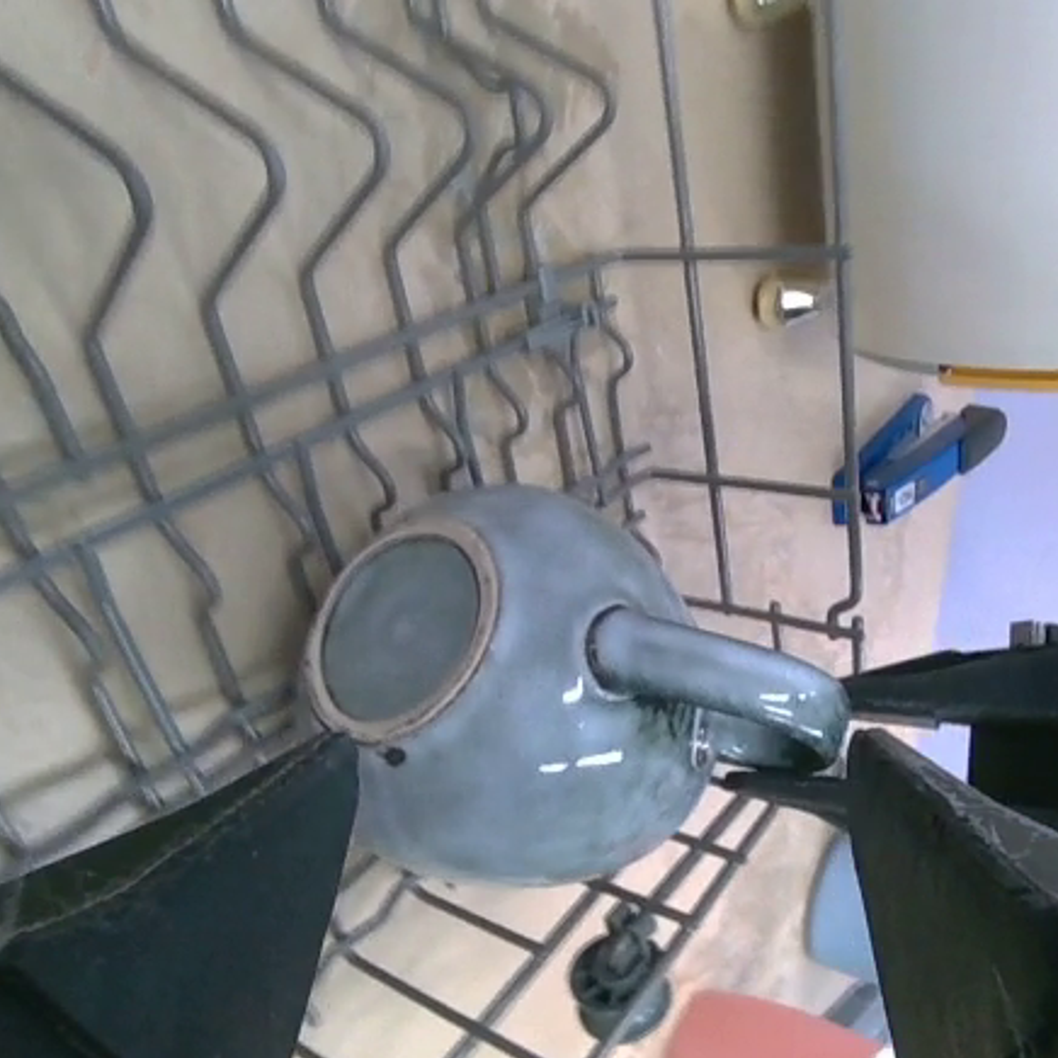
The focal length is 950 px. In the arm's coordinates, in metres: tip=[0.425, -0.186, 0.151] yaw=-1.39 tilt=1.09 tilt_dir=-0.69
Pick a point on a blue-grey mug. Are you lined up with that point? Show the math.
Blue-grey mug: pixel (539, 709)
Spot straight below the gripper: (141, 624)
Offset right in the picture ≈ 0.027 m
Offset up in the picture ≈ -0.008 m
Picture right, in the arm's axes = (cos(yaw), sin(yaw)) = (cos(-1.39), sin(-1.39)) = (0.180, -0.984)
Picture up, in the arm's axes = (-sin(yaw), cos(yaw)) = (0.984, 0.180)
Move = offset right × picture right + offset up × picture up = 0.027 × (0.180, -0.984) + (-0.008) × (0.984, 0.180) = (-0.003, -0.028) m
New position = tip + move = (0.425, -0.186) + (-0.003, -0.028) = (0.422, -0.214) m
Distance to move = √((-0.003)² + (-0.028)²) = 0.028 m
Lined up (within 0.02 m)? 0.028 ≥ 0.02, so no
